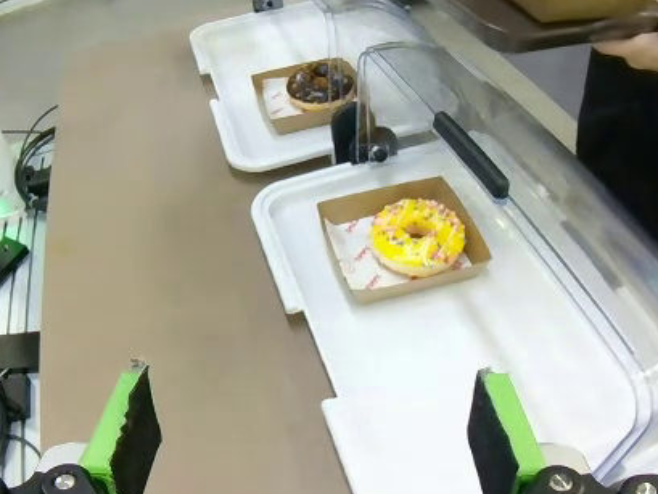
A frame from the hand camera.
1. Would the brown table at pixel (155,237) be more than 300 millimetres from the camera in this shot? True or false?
True.
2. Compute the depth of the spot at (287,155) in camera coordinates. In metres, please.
0.692
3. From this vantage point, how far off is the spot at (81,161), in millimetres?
766
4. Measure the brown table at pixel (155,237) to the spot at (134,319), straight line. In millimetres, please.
116
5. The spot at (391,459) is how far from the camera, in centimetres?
44.0
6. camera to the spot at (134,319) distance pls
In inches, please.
22.3
